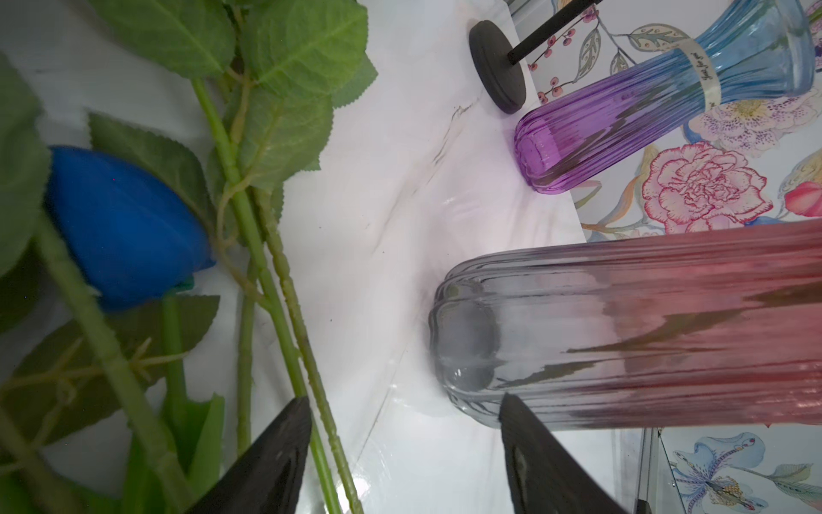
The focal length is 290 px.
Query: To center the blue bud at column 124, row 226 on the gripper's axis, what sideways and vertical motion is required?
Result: left 7.4 cm, then up 5.9 cm
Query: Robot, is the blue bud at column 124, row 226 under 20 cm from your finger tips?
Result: yes
